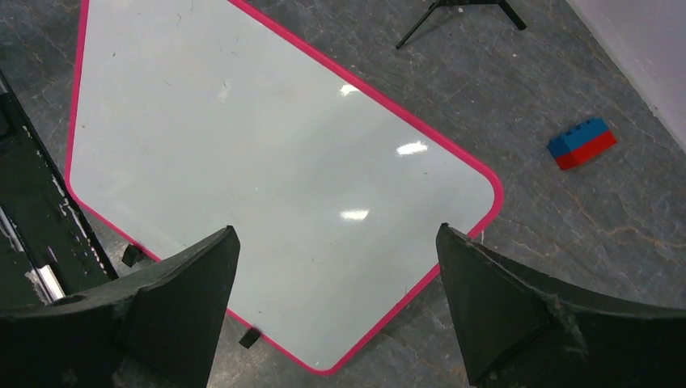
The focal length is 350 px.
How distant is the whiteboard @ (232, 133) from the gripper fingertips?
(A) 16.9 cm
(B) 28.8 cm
(A)

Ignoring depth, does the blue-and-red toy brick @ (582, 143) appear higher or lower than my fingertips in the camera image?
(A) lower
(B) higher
(B)

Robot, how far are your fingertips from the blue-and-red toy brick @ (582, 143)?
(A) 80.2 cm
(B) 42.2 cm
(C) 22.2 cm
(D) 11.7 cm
(B)

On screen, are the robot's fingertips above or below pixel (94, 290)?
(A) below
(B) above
(B)

